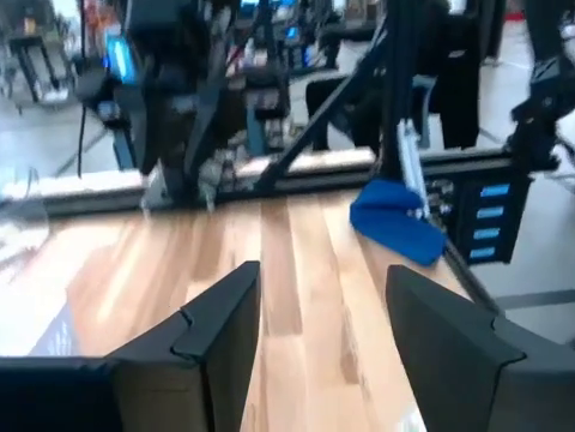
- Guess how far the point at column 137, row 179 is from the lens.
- The camera is 0.752 m from the point at column 137, row 179.
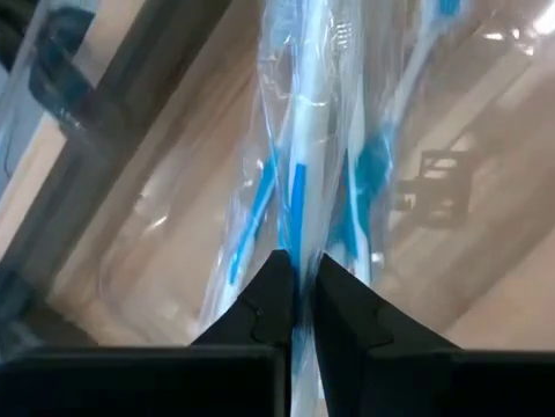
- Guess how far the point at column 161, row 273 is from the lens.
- The camera is 0.182 m from the point at column 161, row 273.
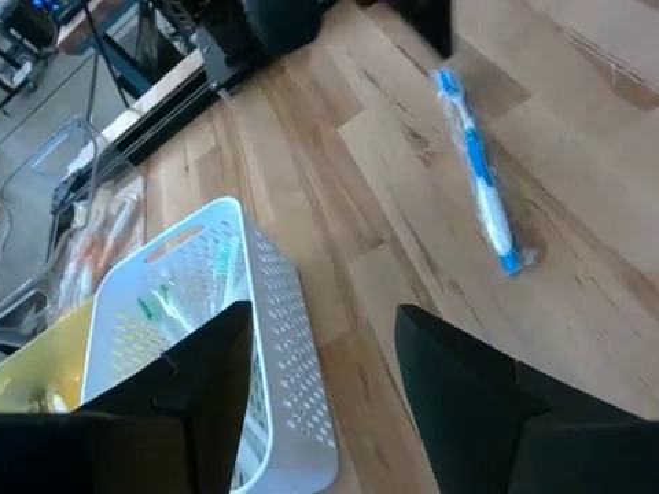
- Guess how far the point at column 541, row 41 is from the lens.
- The camera is 0.350 m from the point at column 541, row 41.
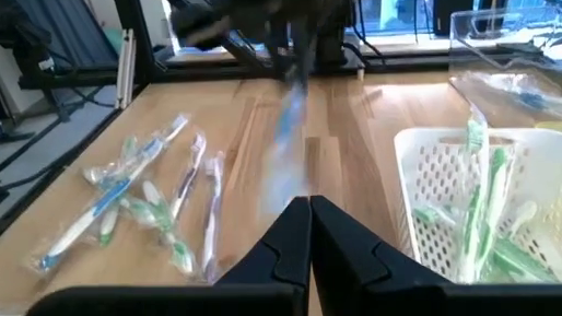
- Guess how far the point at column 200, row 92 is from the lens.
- The camera is 0.645 m from the point at column 200, row 92.
